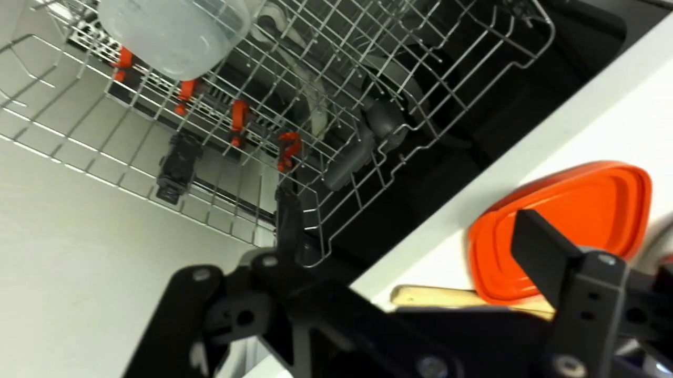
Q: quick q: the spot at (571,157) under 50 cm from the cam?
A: yes
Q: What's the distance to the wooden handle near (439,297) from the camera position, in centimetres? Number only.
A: 39.3
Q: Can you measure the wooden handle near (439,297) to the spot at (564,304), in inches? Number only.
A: 12.6
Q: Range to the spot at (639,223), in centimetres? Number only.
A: 34.6
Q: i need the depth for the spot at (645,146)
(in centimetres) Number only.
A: 31.7
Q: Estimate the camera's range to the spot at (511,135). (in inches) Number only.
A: 44.0
